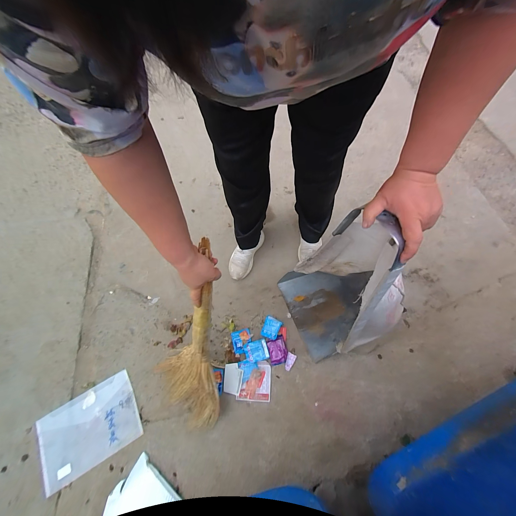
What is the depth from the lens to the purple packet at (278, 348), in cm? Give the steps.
Edge pixels: (277, 337), (283, 363)
Actual span across the line of sight ≈ 10.0 cm
Span in pixels = √((283 − 277)² + (363 − 337)²) = 27 px
Focal length ≈ 230 px
Depth = focal length × actual span / span in pixels = 230 × 10.0 / 27 = 85.2 cm
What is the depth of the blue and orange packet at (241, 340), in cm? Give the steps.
Edge pixels: (240, 329), (240, 354)
Actual span across the line of sight ≈ 9.2 cm
Span in pixels = 354 − 329 = 25 px
Depth = focal length × actual span / span in pixels = 230 × 9.2 / 25 = 84.6 cm
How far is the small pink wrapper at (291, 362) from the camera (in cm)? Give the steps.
Edge pixels: (293, 353), (286, 370)
Actual span across the line of sight ≈ 6.6 cm
Span in pixels = √((293 − 286)² + (370 − 353)²) = 18 px
Depth = focal length × actual span / span in pixels = 230 × 6.6 / 18 = 84.3 cm
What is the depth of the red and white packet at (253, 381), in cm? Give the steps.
Edge pixels: (253, 363), (253, 402)
Actual span across the line of sight ≈ 13.6 cm
Span in pixels = 402 − 363 = 39 px
Depth = focal length × actual span / span in pixels = 230 × 13.6 / 39 = 80.2 cm
